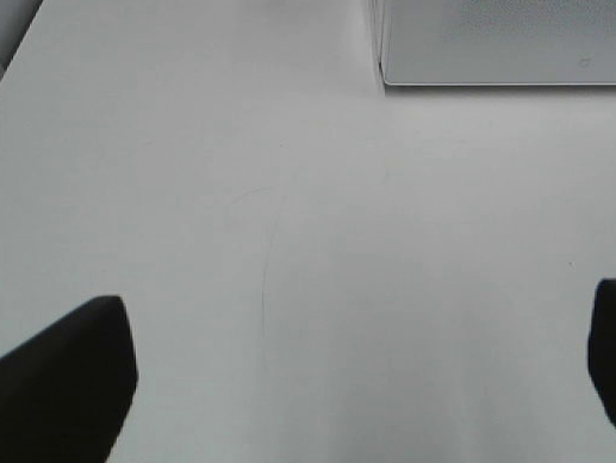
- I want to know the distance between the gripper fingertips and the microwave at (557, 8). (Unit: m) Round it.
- 0.43 m.
